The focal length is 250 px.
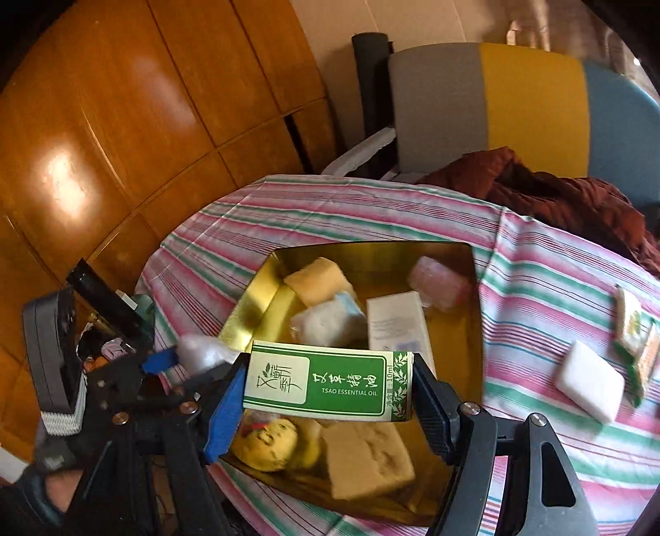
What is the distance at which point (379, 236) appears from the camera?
386 mm

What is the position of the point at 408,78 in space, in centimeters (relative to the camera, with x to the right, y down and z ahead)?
(29.0, -77.1, 65.4)

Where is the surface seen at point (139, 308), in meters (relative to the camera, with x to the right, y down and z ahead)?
(-0.472, 0.047, 0.505)

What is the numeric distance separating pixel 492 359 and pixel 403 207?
0.299 m

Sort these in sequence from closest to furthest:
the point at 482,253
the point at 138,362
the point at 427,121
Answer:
the point at 138,362
the point at 482,253
the point at 427,121

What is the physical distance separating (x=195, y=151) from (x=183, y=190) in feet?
0.508

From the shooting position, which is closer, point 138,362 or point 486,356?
point 138,362

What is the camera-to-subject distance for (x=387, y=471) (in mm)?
143

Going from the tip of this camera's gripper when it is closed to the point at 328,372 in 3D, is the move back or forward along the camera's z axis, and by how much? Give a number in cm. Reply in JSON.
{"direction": "back", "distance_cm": 3.0}

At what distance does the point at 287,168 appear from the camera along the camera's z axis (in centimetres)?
109.7

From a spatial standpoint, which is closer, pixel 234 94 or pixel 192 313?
pixel 192 313

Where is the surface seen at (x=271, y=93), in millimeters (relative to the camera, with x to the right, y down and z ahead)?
(-256, -878, 872)

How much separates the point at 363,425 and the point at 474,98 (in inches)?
36.95

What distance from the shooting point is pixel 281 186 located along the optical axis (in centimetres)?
67.0

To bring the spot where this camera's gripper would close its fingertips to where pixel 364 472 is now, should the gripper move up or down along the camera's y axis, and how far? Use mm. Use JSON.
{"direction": "down", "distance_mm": 94}

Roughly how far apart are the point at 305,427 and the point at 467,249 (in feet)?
0.830

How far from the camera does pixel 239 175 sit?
92.6 centimetres

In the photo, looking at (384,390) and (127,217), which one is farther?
(127,217)

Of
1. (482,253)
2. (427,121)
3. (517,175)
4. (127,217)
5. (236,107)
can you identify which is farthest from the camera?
(236,107)

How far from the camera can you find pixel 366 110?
0.908 meters

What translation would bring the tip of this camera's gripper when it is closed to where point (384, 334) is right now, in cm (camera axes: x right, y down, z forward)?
(4.6, 0.2, 8.1)

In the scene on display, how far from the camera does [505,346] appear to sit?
211mm

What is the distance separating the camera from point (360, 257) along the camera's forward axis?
0.323 metres

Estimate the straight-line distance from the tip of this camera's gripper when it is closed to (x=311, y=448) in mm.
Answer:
143

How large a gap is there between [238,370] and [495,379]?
0.226 meters

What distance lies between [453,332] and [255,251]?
0.376 meters

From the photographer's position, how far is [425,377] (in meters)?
0.091
